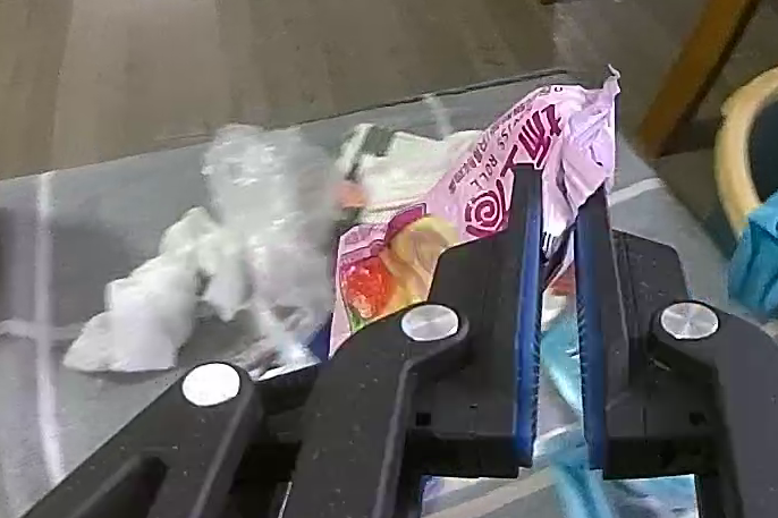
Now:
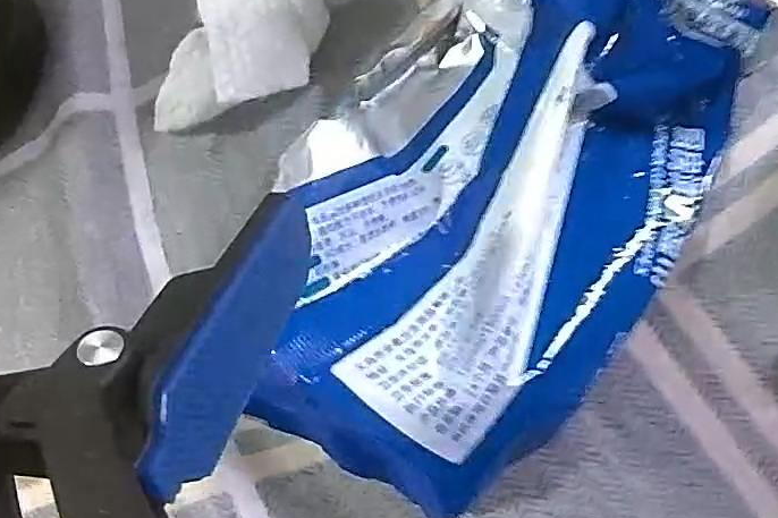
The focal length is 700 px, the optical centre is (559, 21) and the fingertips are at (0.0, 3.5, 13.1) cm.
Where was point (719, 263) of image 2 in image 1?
out of view
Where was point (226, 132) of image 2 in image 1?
[113, 381]
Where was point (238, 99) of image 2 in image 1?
[126, 369]
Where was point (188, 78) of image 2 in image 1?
[94, 343]
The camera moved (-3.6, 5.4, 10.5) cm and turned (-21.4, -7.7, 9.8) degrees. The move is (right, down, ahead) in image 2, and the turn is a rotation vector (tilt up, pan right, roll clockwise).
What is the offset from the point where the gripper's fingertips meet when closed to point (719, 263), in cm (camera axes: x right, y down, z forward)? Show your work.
Same point in image 1: out of view, so can't triangulate
Depth by eye ≈ 18.1 cm
Right of the camera ≈ 4.4 cm
Down from the camera ≈ 6.7 cm
Offset = (right, down, depth) − fingertips = (4.4, 6.7, 18.1) − (0.0, 3.5, 13.1) = (4.4, 3.2, 5.0) cm
Between the fingers? no
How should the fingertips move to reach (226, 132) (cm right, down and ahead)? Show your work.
Same point in image 1: (113, 381)
Lens distortion: too large to triangulate
Depth by eye ≈ 20.2 cm
Right of the camera ≈ -10.6 cm
Down from the camera ≈ 3.5 cm
Offset = (right, down, depth) − fingertips = (-10.6, 3.5, 20.2) − (0.0, 3.5, 13.1) = (-10.6, 0.0, 7.1) cm
Between the fingers? no
